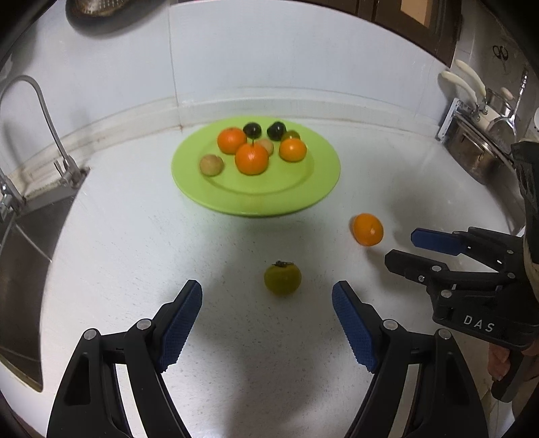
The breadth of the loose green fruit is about 2.8 centimeters.
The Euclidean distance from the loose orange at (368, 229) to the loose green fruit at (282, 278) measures 9.9 centimeters.
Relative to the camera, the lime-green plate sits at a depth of 22.6 centimeters.
